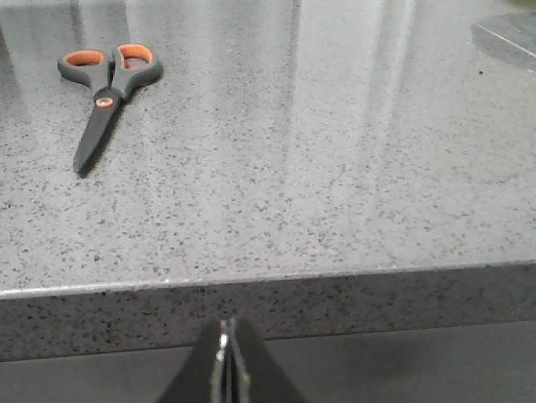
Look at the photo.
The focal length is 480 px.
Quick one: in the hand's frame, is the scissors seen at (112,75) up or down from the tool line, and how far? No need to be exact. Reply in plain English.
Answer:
In the end effector's frame, the vertical correction needed to align with the scissors seen at (112,75) is 5 centimetres up.
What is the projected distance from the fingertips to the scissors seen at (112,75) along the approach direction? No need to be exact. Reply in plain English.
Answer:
The forward offset of the scissors seen at (112,75) from the gripper's fingertips along the tool axis is 29 centimetres.
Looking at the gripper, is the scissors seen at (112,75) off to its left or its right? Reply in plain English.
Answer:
Aligning the TCP with the scissors seen at (112,75) requires a shift to the left.
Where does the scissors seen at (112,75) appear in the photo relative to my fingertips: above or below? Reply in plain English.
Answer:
In the photo, the scissors seen at (112,75) is above the fingertips.
